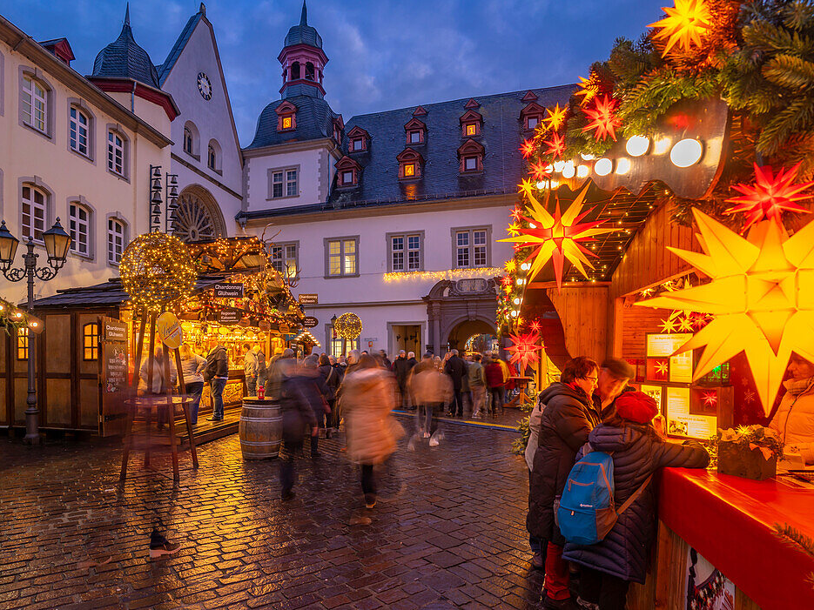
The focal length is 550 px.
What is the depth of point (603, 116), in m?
3.180
